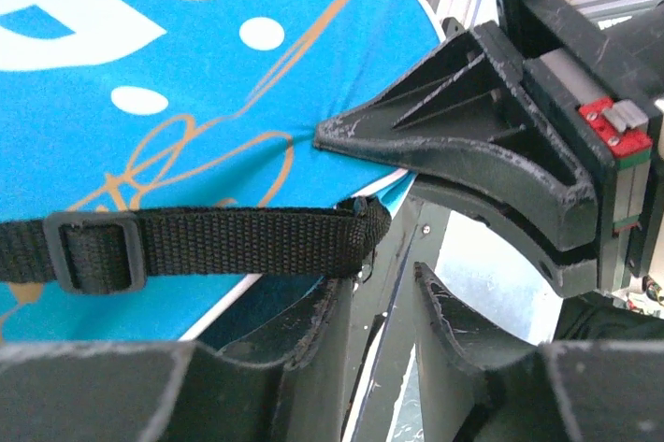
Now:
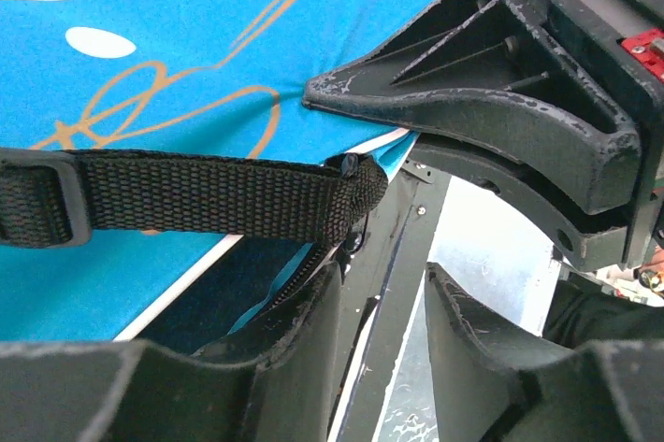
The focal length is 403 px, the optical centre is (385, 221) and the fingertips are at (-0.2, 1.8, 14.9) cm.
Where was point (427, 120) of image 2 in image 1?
[424, 163]
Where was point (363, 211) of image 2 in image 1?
[372, 245]
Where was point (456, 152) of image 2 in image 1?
[451, 190]
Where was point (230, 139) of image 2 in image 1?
[250, 182]
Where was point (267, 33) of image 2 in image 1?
[281, 81]
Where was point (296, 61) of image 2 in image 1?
[307, 106]
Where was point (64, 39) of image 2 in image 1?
[110, 100]
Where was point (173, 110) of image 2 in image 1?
[201, 158]
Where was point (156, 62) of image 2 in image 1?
[186, 114]
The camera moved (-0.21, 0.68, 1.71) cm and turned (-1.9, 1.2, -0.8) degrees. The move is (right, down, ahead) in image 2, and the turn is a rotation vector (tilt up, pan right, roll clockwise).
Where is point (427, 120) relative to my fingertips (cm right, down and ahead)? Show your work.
Match in image 1: (424, 163)
Lens distortion: small
Corrected for the turn = (424, 163) rotated by (1.9, -1.2, 0.8) degrees = (417, 150)
Parallax in y = 150 - 120 = 30 px
Pixels from centre = 150 - 221 = -71 px
Depth = (focal length * move down - pixels from centre * move ahead) / parallax = (403 * 0.68 - (-71) * 1.71) / 30 = (274.04 - (-121.41)) / 30 = 395.45 / 30 = 13.2 cm
Right of the camera = (x - centre x) * depth / focal length = (427 - 385) * 13.2 / 403 = 1.4 cm
Down from the camera = (y - centre y) * depth / focal length = (120 - 221) * 13.2 / 403 = -3.3 cm
Offset = (right, down, depth) - fingertips = (1.4, -3.3, 13.2) - (-0.2, 1.8, 14.9) = (1.6, -5.1, -1.7) cm
If I closed now, would that point be between the fingertips? no
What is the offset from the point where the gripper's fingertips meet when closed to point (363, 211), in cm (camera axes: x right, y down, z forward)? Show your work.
Match in image 1: (372, 245)
Lens distortion: small
Corrected for the turn = (372, 245) rotated by (1.9, -1.2, 0.8) degrees = (363, 231)
Parallax in y = 231 - 211 = 20 px
Pixels from centre = 231 - 221 = 10 px
Depth = (focal length * move down - pixels from centre * move ahead) / parallax = (403 * 0.68 - 10 * 1.71) / 20 = (274.04 - 17.1) / 20 = 256.94 / 20 = 12.8 cm
Right of the camera = (x - centre x) * depth / focal length = (363 - 385) * 12.8 / 403 = -0.7 cm
Down from the camera = (y - centre y) * depth / focal length = (211 - 221) * 12.8 / 403 = -0.3 cm
Offset = (right, down, depth) - fingertips = (-0.7, -0.3, 12.8) - (-0.2, 1.8, 14.9) = (-0.5, -2.1, -2.1) cm
If I closed now, would that point be between the fingertips? no
